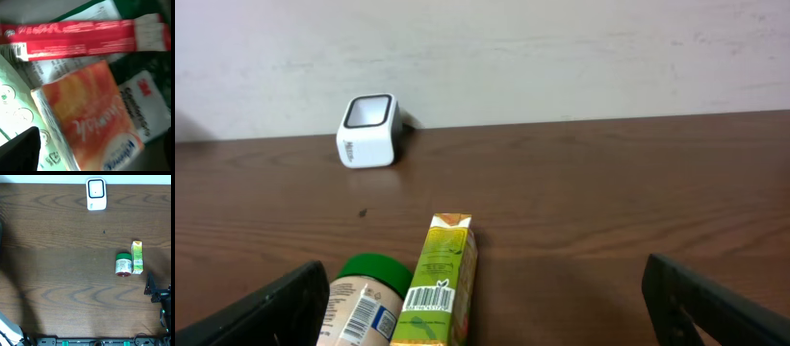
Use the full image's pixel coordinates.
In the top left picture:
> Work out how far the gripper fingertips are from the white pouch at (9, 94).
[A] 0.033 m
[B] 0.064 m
[B]
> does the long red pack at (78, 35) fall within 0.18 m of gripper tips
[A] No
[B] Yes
[B]
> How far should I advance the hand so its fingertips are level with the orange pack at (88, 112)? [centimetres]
1.3 cm.
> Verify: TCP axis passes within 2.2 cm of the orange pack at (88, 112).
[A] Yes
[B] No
[A]
